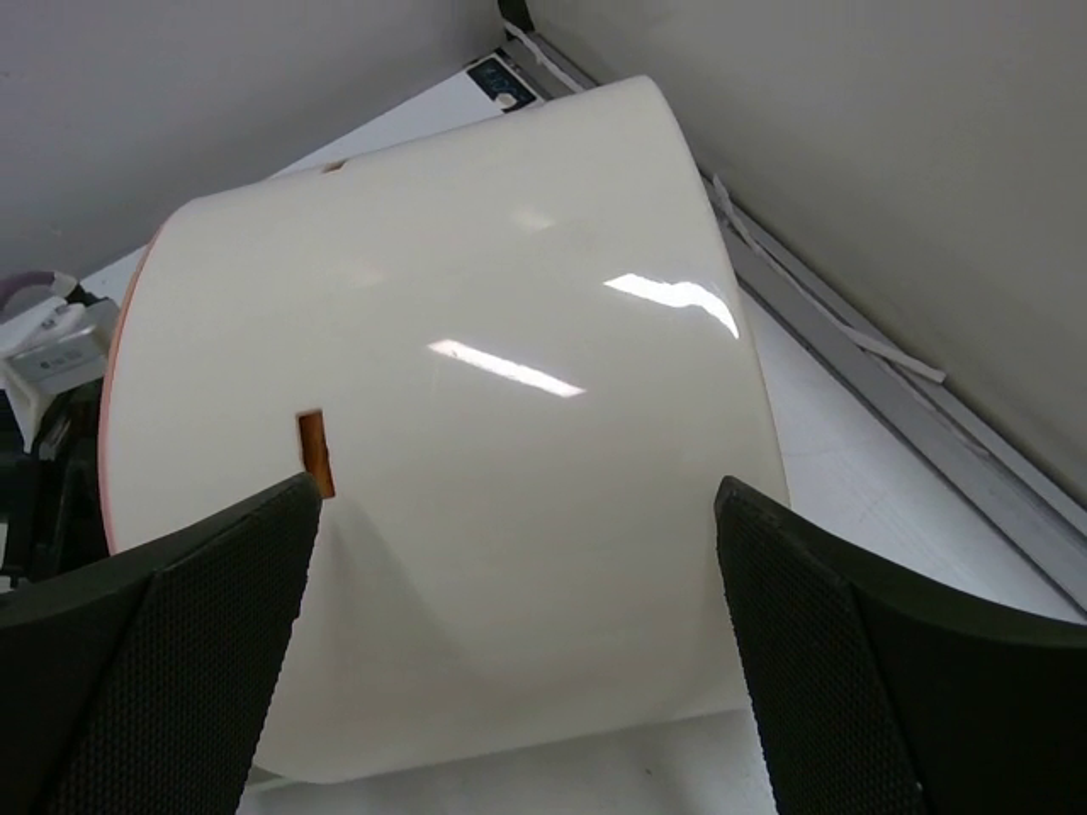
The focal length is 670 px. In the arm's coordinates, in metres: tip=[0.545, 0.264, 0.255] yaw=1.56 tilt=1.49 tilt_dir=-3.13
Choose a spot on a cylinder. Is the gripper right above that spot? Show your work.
Cylinder: pixel (510, 425)
Where the gripper would land: (523, 504)
Error right in the picture ~ -0.001 m
Error up in the picture ~ 0.016 m
Picture right, in the arm's axes = (cos(yaw), sin(yaw)) = (cos(1.56), sin(1.56)) = (0.011, 1.000)
Picture up, in the arm's axes = (-sin(yaw), cos(yaw)) = (-1.000, 0.011)
Move = error right * picture right + error up * picture up = -0.001 * (0.011, 1.000) + 0.016 * (-1.000, 0.011) = (-0.016, -0.001) m
Goal = tip + move = (0.545, 0.264) + (-0.016, -0.001) = (0.529, 0.263) m
Length of the move = sqrt((-0.016)**2 + (-0.001)**2) = 0.016 m
Lined up (within 0.02 m)? 0.016 < 0.02, so yes
